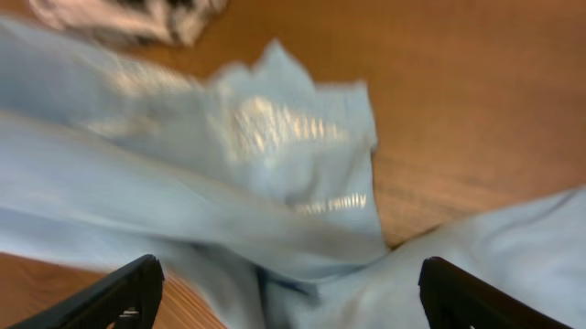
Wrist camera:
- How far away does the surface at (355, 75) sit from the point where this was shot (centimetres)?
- 28.7 cm, roughly.
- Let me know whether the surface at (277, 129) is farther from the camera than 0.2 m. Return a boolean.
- true
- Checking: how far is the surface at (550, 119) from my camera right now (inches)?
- It's roughly 8.9 in from the lens.
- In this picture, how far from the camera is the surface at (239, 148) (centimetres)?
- The camera is 29.9 cm from the surface at (239, 148).
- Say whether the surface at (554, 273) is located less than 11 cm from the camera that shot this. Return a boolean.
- false
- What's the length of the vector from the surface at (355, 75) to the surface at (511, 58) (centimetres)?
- That's roughly 12.9 cm.
